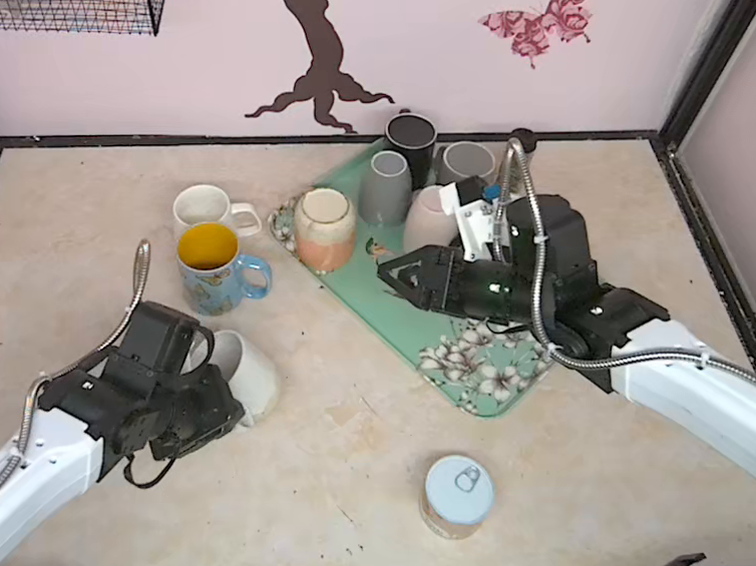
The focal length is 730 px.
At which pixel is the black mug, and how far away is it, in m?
(411, 132), 1.111 m
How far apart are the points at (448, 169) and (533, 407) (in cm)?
34.0
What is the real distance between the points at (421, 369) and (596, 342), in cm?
37.9
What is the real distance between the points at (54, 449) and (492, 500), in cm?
49.5
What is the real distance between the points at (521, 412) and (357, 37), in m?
0.604
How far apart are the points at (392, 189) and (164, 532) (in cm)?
54.6
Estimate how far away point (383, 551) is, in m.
0.825
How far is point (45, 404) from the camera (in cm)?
58.1
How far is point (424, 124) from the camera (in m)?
1.124
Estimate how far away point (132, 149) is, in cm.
122.9
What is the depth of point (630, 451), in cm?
91.1
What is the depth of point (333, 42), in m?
1.142
